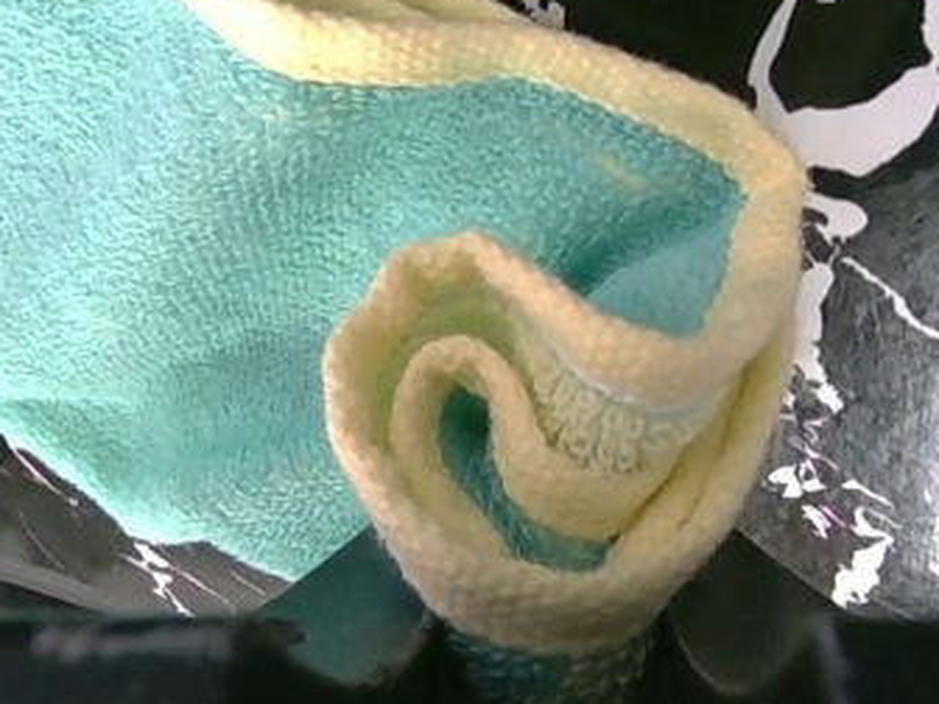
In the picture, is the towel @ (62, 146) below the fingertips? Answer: no
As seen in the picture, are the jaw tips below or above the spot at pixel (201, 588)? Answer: above
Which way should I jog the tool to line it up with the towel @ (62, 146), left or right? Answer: left
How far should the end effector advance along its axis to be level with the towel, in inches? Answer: 0.9
